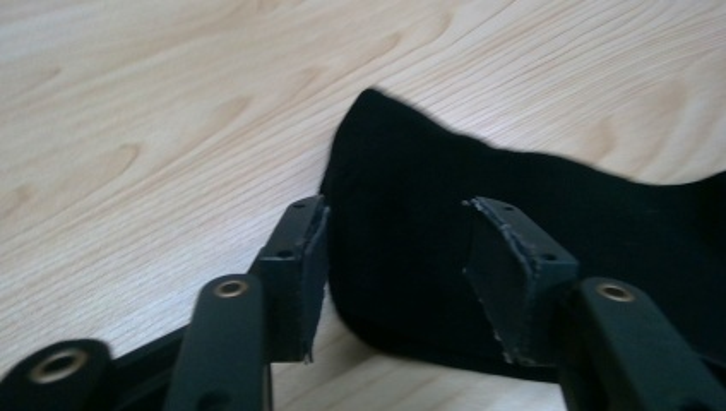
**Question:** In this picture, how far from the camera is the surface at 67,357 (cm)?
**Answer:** Approx. 5.5 centimetres

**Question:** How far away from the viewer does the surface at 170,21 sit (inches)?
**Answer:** Approx. 7.5 inches

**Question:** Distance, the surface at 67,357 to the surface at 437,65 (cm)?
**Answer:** Approx. 17.6 centimetres

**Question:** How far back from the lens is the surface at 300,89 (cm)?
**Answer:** Approx. 17.2 centimetres

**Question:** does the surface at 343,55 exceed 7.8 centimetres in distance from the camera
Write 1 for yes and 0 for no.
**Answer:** 1

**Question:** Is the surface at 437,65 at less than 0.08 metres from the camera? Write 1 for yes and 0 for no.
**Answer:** 0

